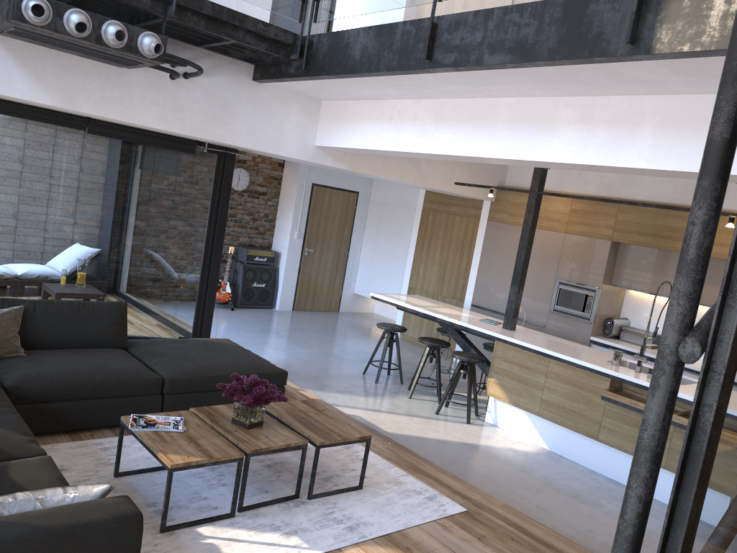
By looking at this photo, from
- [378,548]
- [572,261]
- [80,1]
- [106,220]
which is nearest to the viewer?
[378,548]

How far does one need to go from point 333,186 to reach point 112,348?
6406 mm

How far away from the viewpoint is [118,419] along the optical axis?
4149 millimetres

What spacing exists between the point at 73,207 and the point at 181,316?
1461mm

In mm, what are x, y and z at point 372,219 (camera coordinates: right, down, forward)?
(69, -1156, 11128)

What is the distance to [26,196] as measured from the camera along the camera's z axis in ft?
19.1

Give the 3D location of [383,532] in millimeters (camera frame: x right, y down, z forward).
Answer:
(79, 1323, 3431)

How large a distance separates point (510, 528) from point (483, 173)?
5.38 metres

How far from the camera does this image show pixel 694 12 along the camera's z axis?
296cm

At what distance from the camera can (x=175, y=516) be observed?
127 inches

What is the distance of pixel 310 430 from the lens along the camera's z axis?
3.77 m

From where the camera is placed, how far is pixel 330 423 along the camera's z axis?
3.95m

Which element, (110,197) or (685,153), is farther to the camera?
(110,197)

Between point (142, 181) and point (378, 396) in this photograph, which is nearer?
point (142, 181)

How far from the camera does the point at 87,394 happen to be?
3.99 meters

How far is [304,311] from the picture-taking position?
10.7 metres

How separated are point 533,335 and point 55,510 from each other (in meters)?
5.22

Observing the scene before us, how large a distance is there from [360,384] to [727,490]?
640 cm

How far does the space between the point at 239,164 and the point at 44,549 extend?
8.51m

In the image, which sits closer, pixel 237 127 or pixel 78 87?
pixel 78 87

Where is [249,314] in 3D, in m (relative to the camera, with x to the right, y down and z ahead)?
(-1.81, 0.42, 9.70)

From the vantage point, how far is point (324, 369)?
7.29m

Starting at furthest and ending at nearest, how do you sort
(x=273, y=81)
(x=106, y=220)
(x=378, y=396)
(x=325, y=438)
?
(x=378, y=396) → (x=106, y=220) → (x=273, y=81) → (x=325, y=438)
